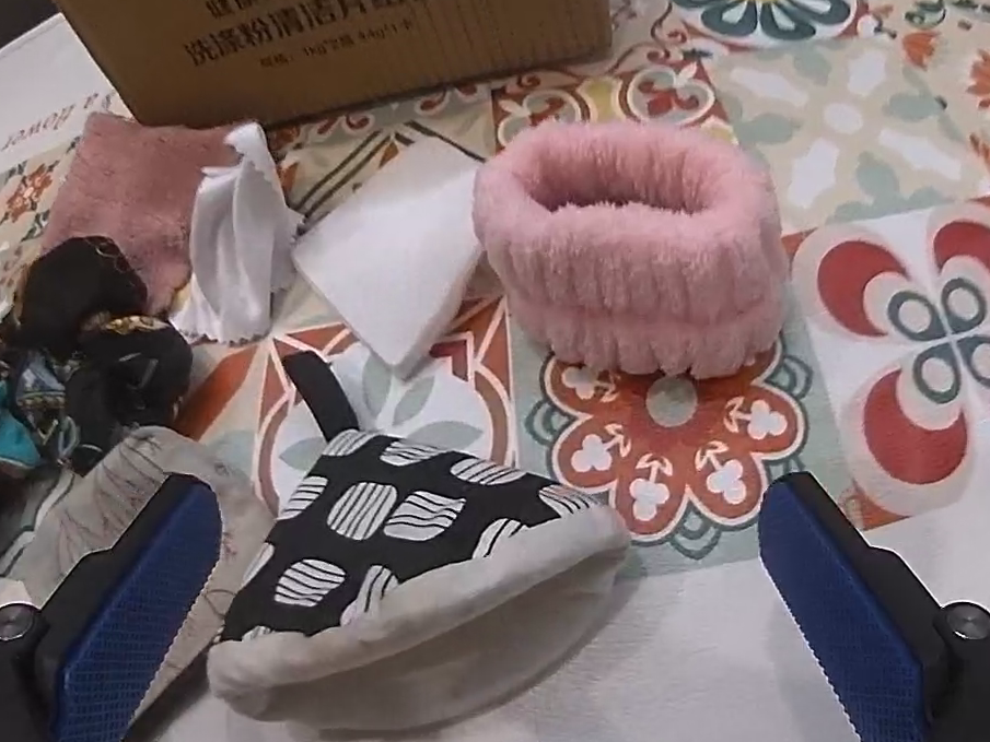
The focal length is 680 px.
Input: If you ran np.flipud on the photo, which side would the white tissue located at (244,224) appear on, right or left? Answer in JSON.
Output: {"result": "left"}
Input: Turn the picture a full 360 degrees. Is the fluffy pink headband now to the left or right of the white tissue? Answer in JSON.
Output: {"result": "right"}
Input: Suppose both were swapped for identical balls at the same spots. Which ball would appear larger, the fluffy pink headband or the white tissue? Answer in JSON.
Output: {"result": "the fluffy pink headband"}
